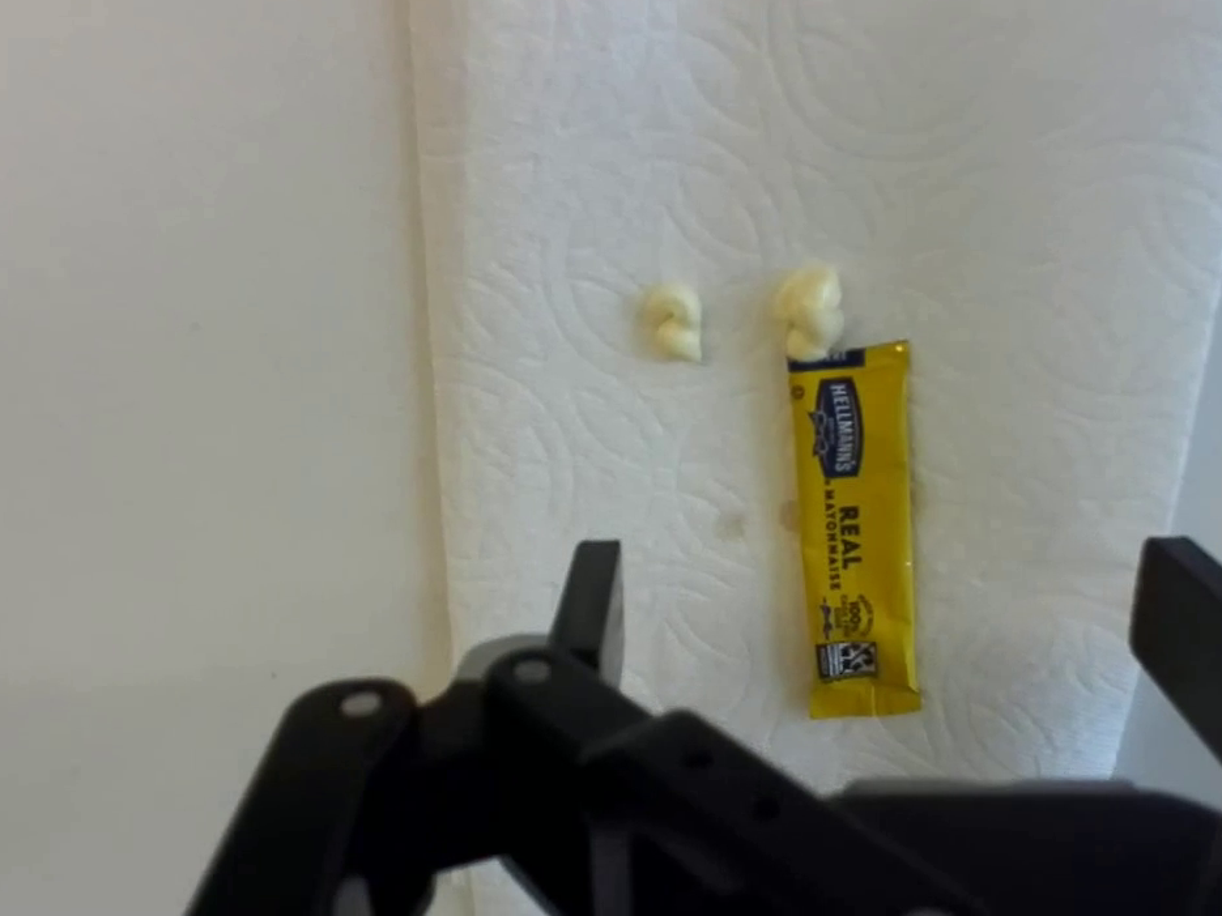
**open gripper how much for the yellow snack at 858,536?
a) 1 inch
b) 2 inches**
a

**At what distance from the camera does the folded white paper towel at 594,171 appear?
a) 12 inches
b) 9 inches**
b

